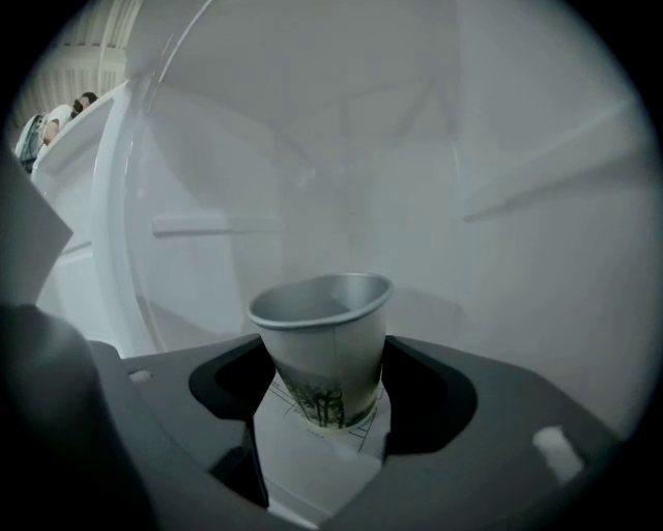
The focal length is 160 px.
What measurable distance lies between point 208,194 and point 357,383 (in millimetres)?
200

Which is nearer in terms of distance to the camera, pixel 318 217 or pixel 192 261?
pixel 192 261

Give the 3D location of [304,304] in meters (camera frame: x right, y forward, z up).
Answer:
(-0.017, 0.097, -0.028)

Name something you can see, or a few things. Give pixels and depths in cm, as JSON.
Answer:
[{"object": "paper cup", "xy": [323, 353], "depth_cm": 5.3}]

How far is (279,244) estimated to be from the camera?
206 millimetres

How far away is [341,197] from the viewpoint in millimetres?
164

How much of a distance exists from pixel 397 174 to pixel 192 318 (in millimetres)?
249

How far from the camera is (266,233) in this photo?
0.191 meters

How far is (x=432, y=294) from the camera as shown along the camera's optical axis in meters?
0.137

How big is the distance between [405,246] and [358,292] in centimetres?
8.2

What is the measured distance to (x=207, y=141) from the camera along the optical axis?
0.118 m

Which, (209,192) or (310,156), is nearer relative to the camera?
(209,192)

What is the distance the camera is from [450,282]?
0.127m

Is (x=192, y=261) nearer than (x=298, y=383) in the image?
No

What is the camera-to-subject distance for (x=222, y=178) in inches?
5.52

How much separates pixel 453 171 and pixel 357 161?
0.309 feet

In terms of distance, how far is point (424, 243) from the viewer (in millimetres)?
134

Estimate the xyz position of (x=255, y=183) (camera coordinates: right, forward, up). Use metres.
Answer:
(-0.094, 0.173, 0.097)
